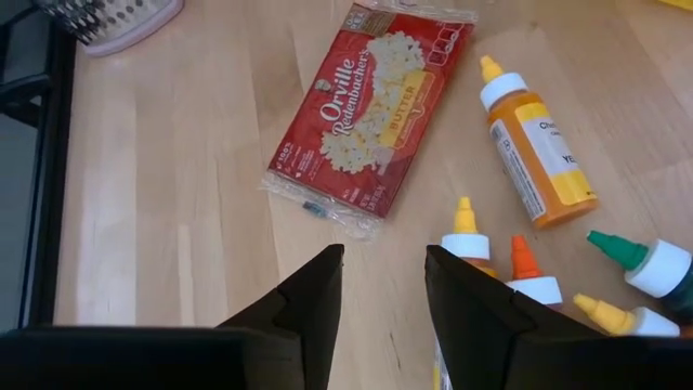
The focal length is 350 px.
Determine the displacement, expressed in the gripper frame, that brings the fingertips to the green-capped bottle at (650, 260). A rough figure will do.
14 cm right, 3 cm down and 6 cm forward.
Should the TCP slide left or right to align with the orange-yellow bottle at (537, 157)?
The orange-yellow bottle at (537, 157)? right.
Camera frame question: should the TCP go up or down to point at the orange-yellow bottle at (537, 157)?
In the picture, up.
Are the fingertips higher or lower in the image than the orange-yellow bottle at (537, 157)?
The fingertips are lower in the image.
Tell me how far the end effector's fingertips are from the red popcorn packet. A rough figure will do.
About 18 cm.
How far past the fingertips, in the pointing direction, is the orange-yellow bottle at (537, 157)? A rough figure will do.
Roughly 10 cm ahead of the tips.
